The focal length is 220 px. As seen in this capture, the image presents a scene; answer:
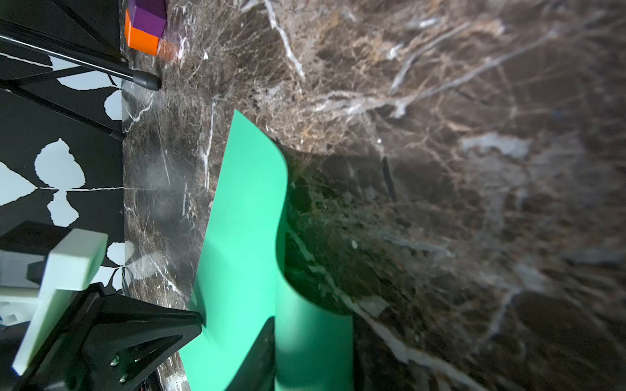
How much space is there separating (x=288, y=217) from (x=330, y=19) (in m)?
0.092

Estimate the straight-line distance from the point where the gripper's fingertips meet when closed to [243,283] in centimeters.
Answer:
7.4

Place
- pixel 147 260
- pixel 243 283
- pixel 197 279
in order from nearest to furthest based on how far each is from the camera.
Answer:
pixel 243 283 → pixel 197 279 → pixel 147 260

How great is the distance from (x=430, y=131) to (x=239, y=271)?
0.139m

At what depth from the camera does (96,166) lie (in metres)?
0.510

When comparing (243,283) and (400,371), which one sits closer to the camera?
(400,371)

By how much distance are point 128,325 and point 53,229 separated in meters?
0.086

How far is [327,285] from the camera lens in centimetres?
10.8

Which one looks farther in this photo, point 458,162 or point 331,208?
point 331,208

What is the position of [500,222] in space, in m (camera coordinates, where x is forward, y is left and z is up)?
(0.063, -0.055, -0.006)

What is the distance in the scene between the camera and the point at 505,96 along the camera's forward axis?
2.41 inches

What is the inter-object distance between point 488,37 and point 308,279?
11.2 cm

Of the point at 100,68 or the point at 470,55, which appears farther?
the point at 100,68

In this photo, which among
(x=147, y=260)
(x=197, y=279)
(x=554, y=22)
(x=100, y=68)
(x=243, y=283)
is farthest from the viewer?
(x=147, y=260)

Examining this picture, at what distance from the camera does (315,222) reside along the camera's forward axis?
0.111 metres

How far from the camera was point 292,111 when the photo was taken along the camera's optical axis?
4.68 inches

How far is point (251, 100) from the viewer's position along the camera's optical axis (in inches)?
5.71

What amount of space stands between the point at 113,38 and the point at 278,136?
0.598m

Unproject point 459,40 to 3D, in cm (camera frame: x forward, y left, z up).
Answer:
(6.8, -4.7, 4.6)

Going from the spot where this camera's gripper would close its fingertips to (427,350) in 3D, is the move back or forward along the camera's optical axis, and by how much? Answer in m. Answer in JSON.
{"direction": "back", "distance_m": 0.017}

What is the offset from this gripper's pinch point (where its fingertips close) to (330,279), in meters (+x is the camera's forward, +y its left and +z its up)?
(0.011, -0.010, 0.015)

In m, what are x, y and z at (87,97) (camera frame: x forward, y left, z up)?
(0.482, 0.486, 0.212)

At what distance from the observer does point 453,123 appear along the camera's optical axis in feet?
0.229

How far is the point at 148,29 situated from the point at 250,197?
25.8cm

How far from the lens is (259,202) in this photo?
0.456ft

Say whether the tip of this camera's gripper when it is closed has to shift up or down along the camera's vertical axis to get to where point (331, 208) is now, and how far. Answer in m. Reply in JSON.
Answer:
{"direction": "up", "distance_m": 0.047}

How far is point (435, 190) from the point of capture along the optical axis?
74mm
